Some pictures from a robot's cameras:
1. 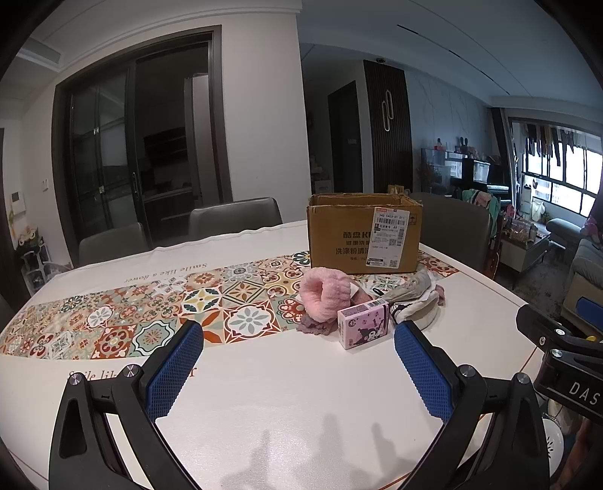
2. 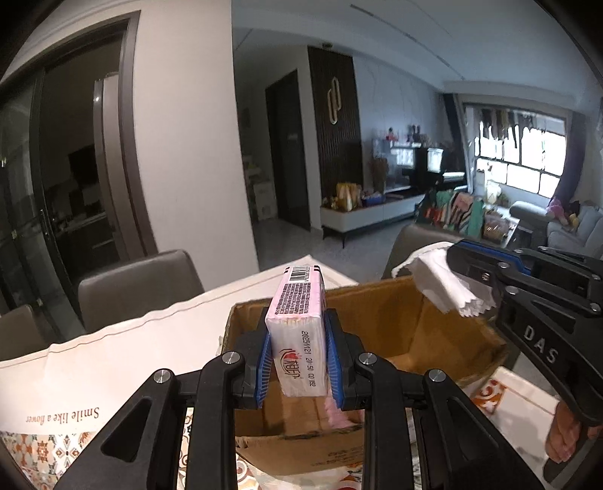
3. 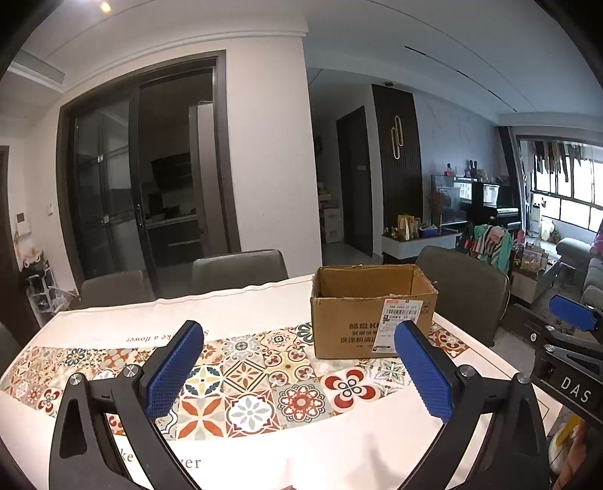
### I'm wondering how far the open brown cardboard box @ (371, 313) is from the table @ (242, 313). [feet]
1.3 feet

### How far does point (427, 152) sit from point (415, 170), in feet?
1.2 feet

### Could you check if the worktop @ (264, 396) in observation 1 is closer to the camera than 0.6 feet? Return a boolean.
false

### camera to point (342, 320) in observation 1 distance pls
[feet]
0.9 feet

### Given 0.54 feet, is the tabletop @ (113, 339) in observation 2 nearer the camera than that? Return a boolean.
false

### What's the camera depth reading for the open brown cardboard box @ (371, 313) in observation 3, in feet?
1.3 feet

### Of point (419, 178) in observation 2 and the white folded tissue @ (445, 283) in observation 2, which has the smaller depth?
the white folded tissue @ (445, 283) in observation 2

